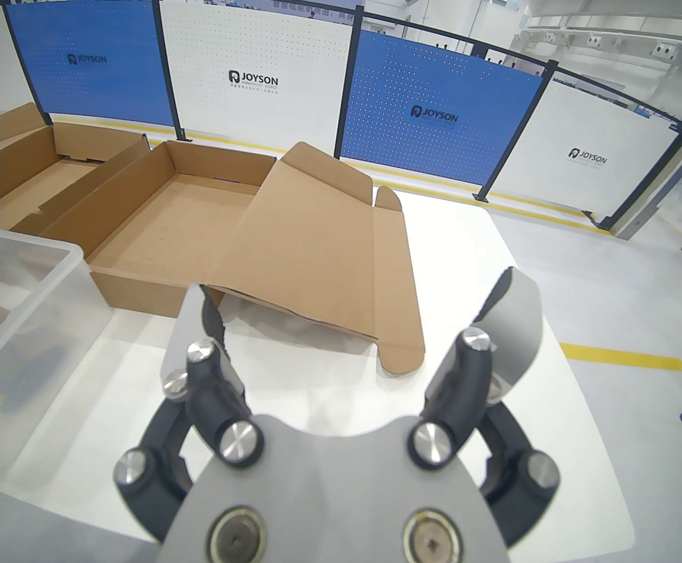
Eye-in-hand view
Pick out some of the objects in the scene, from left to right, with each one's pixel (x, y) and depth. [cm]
- white partition panel: [276, 80], 198.9 cm
- open cardboard box: [302, 234], 36.4 cm
- blue partition panel: [413, 106], 202.1 cm
- white partition panel: [578, 149], 204.7 cm

